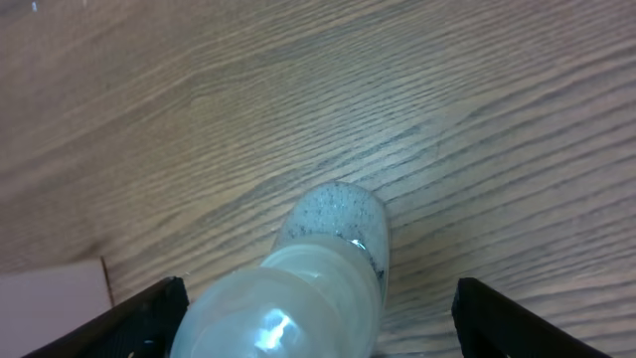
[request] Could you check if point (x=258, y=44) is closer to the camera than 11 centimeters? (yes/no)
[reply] No
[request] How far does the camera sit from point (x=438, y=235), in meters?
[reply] 0.208 meters
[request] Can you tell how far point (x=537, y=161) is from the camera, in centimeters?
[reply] 19.9 centimeters
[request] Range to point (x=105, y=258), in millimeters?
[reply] 265 millimeters
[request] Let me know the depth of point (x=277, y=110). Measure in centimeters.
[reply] 24.3 centimeters
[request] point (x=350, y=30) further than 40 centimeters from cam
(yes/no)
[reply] No
